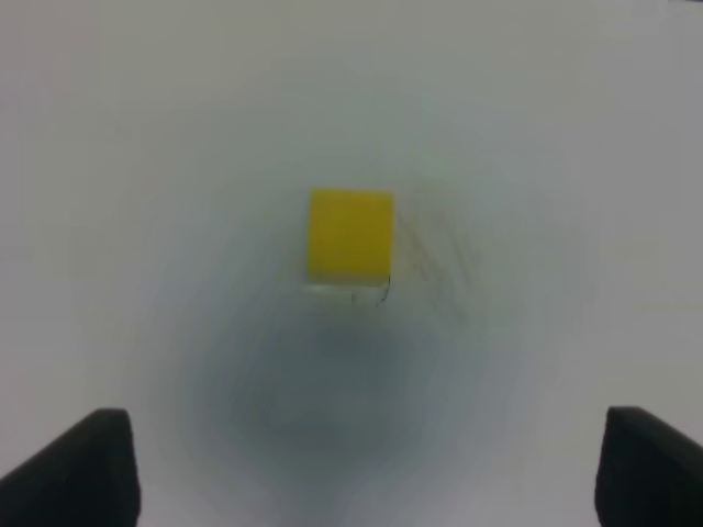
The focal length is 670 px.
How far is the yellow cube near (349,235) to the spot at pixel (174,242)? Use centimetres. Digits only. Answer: 9.8
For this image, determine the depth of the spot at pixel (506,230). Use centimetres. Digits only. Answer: 36.1
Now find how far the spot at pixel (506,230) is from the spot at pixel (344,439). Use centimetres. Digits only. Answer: 14.0
